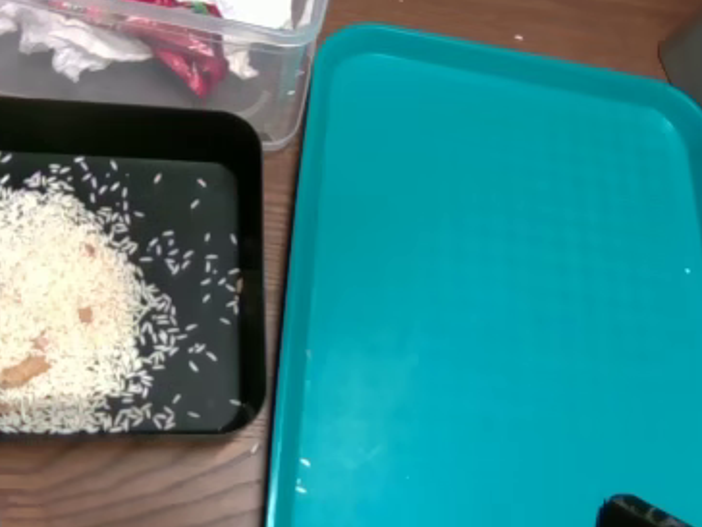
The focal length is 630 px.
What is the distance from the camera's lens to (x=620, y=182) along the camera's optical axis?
1.528 feet

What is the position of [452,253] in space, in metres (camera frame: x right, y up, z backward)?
(0.063, 0.006, -0.408)

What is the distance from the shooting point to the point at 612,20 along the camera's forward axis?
53.8cm

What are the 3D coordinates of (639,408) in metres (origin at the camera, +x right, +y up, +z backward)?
(0.176, -0.090, -0.396)

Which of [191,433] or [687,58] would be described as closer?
[191,433]

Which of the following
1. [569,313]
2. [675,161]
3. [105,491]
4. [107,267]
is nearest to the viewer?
[105,491]

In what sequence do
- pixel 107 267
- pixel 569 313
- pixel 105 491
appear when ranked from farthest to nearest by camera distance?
pixel 569 313, pixel 107 267, pixel 105 491

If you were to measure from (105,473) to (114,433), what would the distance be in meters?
0.022

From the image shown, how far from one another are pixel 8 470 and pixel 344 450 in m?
0.174

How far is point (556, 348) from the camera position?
1.308 ft

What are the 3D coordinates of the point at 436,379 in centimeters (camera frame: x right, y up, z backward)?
(4.9, -6.8, -37.1)

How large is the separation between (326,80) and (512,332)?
8.16 inches

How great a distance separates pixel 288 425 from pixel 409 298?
0.110m

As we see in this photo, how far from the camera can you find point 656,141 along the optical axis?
0.490 m

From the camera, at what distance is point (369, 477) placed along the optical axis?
33.8 centimetres

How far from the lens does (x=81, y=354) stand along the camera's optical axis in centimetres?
32.2

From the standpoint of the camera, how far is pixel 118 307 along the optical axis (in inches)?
13.28

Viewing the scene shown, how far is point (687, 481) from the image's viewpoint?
0.384 metres

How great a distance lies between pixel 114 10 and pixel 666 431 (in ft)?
1.287

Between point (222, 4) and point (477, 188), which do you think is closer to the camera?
point (222, 4)

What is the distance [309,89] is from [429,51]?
0.098m

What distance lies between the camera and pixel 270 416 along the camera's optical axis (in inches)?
13.35

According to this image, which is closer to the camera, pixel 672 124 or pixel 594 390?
pixel 594 390
